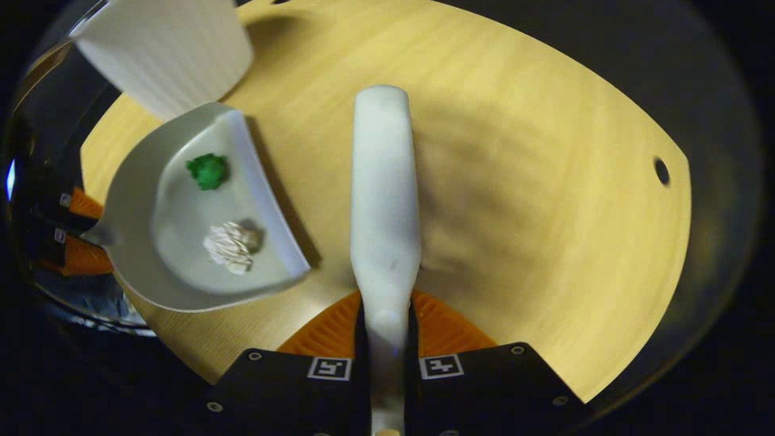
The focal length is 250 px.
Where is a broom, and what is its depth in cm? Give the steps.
Pixel: (384, 191)
Endpoints: (353, 273), (418, 273)
Span in pixels = 418 - 353 = 65 px
Physical span ≈ 2.8 cm
Distance from the camera = focal length × physical span / span in pixels = 250 × 2.8 / 65 = 10.8 cm
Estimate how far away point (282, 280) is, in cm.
17.7
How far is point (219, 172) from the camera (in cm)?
20.7
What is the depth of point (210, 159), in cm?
20.6
